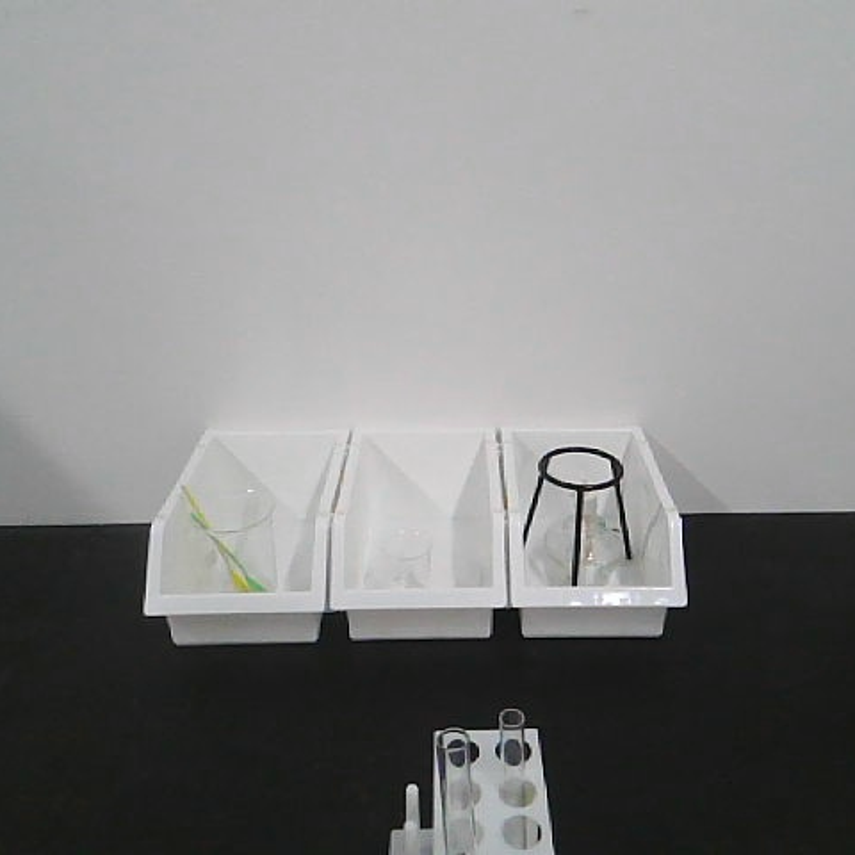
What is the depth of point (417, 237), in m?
0.871
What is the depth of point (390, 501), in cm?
97.2
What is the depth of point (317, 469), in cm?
94.7
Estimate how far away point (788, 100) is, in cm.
82.7
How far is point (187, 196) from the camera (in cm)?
85.0
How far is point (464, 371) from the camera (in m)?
0.925
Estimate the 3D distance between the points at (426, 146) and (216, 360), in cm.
30.7
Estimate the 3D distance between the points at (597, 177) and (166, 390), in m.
0.495
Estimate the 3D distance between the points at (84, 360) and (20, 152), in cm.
21.2
